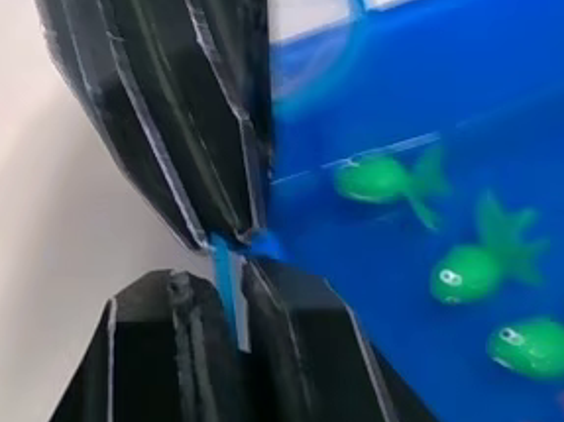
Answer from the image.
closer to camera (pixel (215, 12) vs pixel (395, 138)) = pixel (215, 12)
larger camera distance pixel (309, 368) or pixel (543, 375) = pixel (543, 375)
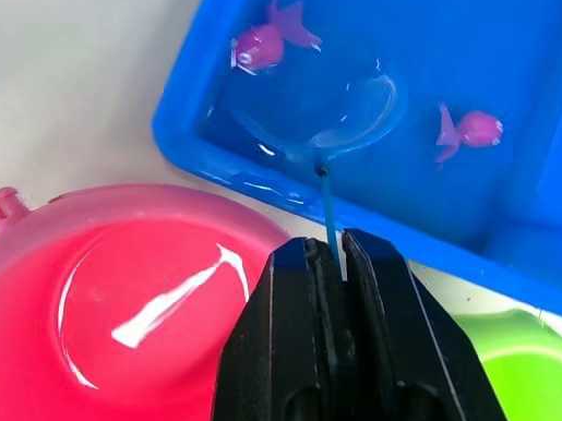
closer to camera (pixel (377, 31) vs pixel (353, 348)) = pixel (353, 348)
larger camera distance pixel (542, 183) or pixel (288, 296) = pixel (542, 183)
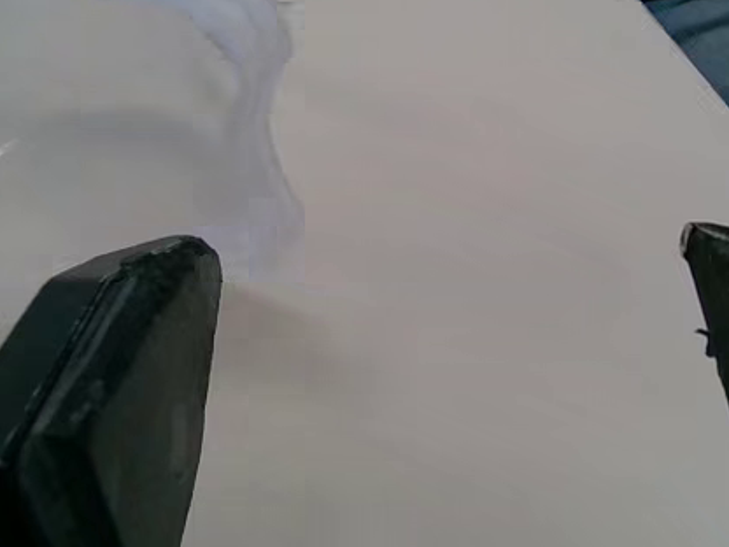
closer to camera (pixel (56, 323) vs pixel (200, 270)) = pixel (56, 323)
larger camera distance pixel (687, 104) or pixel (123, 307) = pixel (687, 104)
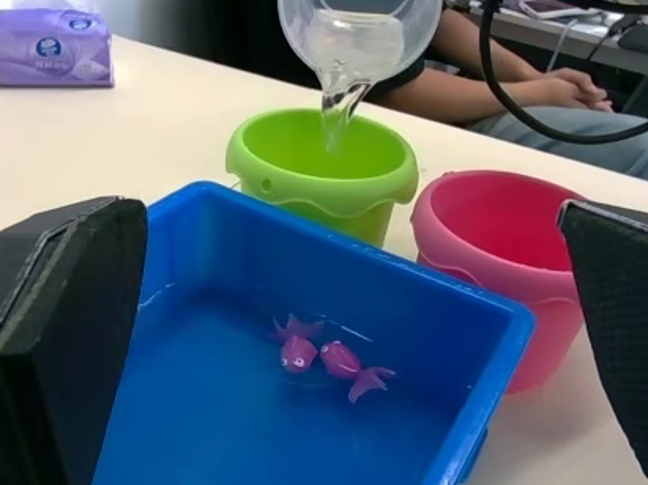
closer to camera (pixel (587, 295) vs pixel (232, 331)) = pixel (587, 295)
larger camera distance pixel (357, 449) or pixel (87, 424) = pixel (357, 449)
